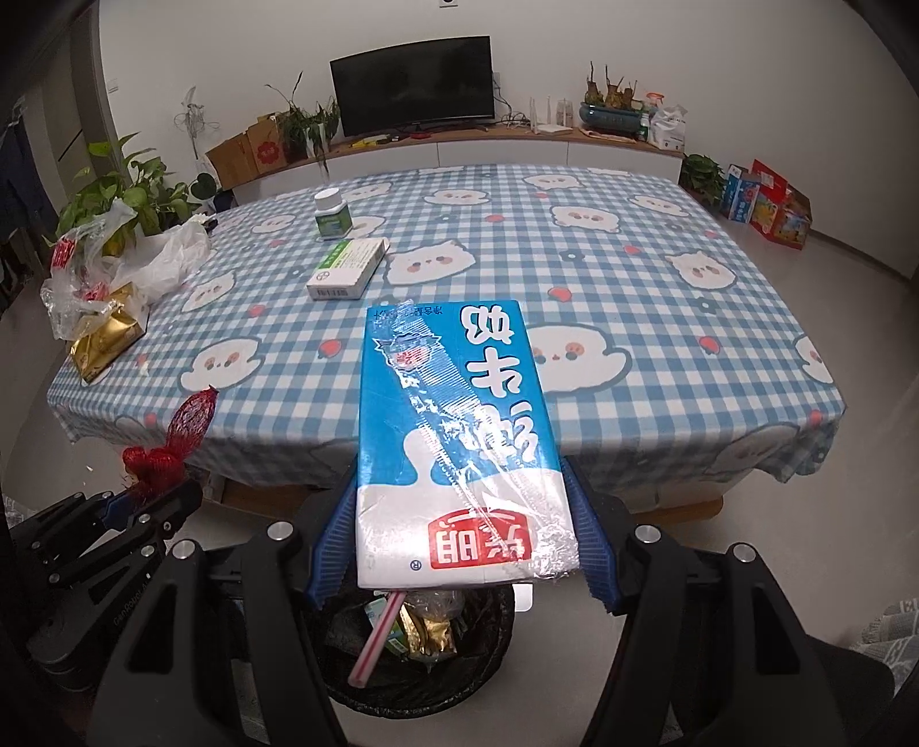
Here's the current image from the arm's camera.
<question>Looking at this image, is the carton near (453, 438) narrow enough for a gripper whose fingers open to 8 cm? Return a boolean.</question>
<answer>True</answer>
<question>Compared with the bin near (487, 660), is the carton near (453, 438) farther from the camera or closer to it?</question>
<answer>Closer.</answer>
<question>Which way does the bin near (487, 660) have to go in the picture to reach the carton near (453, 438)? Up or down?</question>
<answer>Up.</answer>
